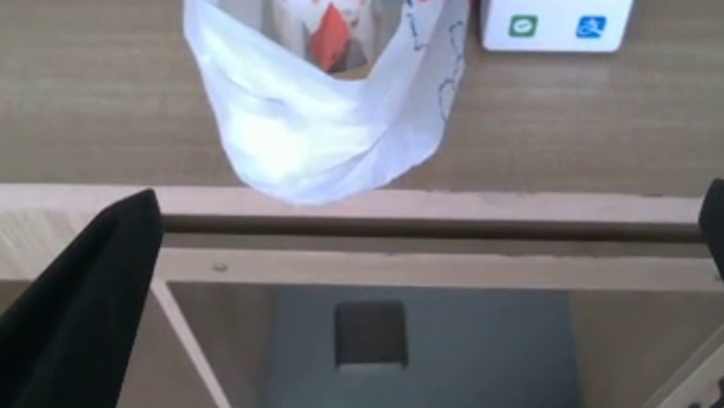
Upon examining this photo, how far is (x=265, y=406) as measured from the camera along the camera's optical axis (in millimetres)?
1068

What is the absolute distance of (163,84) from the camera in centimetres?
47.6

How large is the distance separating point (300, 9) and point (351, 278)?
0.215m

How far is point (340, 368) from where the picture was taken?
1.103 meters

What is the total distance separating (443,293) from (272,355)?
0.300 meters

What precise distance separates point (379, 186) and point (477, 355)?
2.503 feet

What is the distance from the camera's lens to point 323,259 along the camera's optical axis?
51.9 cm

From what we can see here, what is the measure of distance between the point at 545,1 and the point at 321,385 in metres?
0.773

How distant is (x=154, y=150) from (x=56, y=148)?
0.200 ft

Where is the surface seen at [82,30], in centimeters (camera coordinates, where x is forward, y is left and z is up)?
(50.7, 19.7, 12.1)

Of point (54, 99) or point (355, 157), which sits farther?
point (54, 99)

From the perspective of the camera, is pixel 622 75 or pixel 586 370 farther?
pixel 586 370

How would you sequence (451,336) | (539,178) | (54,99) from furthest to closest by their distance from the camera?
(451,336)
(54,99)
(539,178)

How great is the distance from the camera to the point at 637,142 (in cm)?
45.0

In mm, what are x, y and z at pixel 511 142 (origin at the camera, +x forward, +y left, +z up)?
(448, -93, 37)

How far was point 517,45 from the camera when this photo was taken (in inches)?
19.06

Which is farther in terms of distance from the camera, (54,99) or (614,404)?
(614,404)

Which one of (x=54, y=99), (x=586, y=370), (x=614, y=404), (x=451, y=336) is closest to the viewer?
(x=54, y=99)

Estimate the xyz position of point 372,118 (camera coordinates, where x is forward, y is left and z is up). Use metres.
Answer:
(0.353, -0.005, 0.041)

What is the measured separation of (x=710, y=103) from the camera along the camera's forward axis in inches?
18.54

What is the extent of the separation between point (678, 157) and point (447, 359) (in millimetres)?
729

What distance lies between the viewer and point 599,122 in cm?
45.9

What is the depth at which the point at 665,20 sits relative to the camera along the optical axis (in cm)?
51.8
